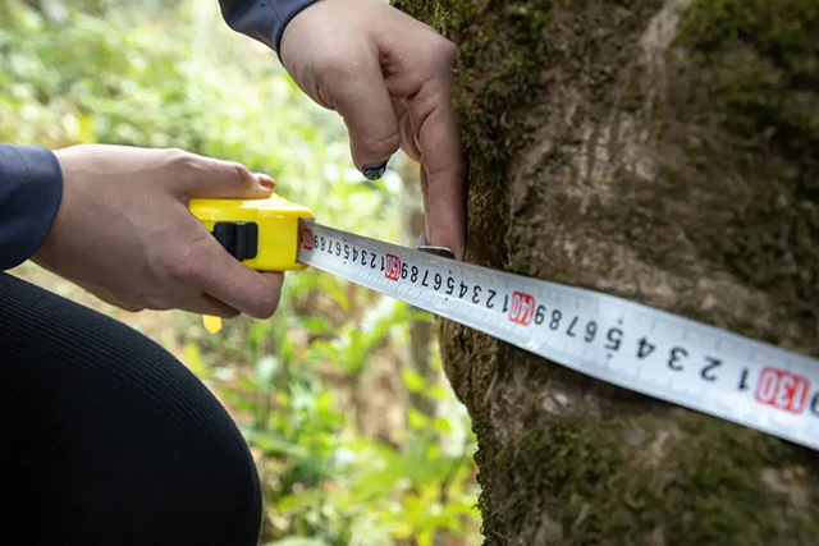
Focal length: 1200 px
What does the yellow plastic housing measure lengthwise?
Maybe 6.8 centimetres.

